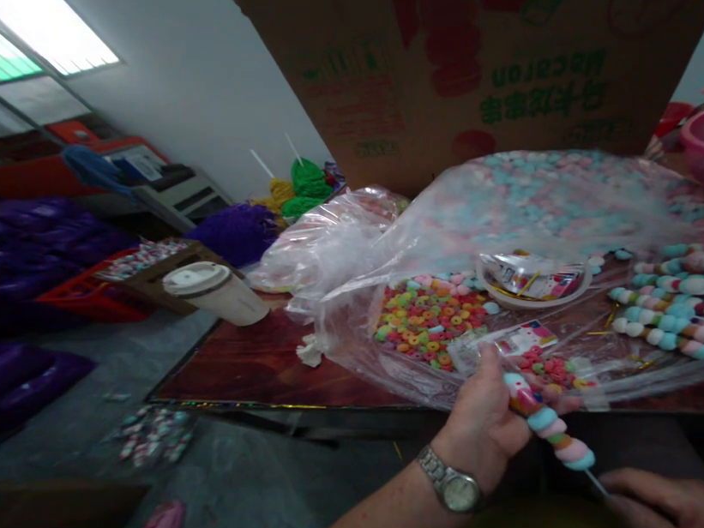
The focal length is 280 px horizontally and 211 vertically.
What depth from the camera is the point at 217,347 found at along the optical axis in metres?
0.552

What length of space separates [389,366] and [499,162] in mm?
544

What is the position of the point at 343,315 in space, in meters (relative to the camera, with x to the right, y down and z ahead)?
(-0.008, 0.103, 0.426)

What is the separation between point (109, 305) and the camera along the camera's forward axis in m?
1.907

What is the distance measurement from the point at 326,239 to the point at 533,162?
0.449 meters

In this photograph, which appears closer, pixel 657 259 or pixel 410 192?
pixel 657 259

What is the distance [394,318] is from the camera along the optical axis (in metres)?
0.430

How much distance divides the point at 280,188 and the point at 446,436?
2217 mm

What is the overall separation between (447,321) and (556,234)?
0.317 meters

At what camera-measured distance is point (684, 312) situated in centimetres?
23.1

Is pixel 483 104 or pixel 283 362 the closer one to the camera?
pixel 283 362

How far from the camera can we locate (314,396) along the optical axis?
38.6cm

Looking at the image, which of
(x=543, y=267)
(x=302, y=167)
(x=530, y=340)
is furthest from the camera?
(x=302, y=167)

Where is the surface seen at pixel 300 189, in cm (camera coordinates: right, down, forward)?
(-30.0, -65.4, 209.4)

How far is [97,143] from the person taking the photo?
2420 mm

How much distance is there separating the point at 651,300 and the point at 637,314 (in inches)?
1.62

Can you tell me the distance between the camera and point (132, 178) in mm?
2350

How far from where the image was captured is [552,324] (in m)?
0.327

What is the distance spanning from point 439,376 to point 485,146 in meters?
0.632

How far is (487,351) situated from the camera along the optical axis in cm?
24.5

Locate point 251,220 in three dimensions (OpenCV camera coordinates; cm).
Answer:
(-63.4, -38.2, 222.4)

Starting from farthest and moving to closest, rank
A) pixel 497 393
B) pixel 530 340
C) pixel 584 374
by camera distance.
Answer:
1. pixel 530 340
2. pixel 584 374
3. pixel 497 393

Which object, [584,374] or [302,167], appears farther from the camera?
[302,167]
